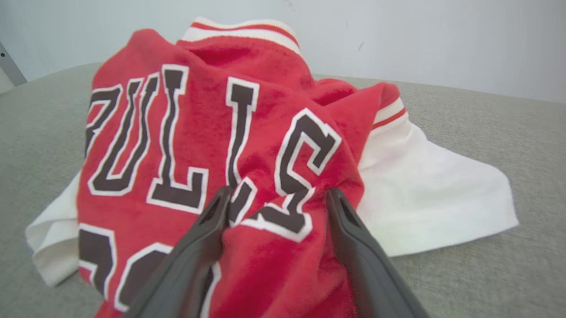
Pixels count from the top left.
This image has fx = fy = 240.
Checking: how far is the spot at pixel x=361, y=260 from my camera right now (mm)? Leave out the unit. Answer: 71
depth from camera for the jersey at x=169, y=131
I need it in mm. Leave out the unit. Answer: 100
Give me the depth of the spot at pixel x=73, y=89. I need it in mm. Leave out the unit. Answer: 301
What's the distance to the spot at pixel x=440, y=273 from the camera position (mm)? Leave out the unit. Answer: 104
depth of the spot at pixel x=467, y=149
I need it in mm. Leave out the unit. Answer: 169
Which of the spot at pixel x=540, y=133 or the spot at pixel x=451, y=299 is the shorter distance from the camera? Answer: spot at pixel x=451, y=299
